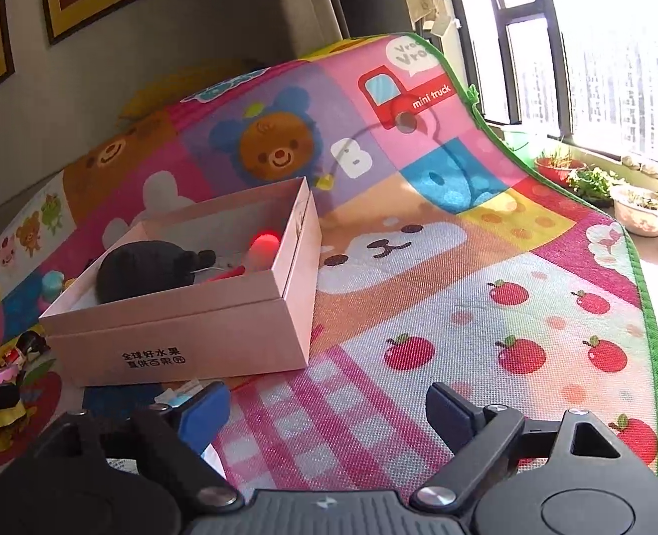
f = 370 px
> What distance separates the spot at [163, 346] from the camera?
Its depth is about 21 cm.
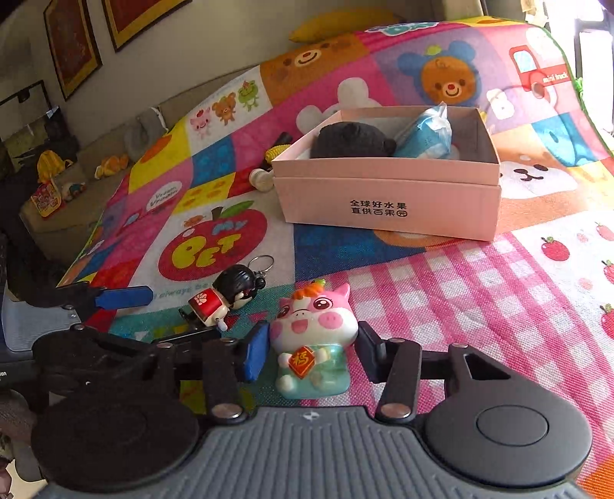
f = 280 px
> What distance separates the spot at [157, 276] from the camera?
Its depth is about 28 cm.
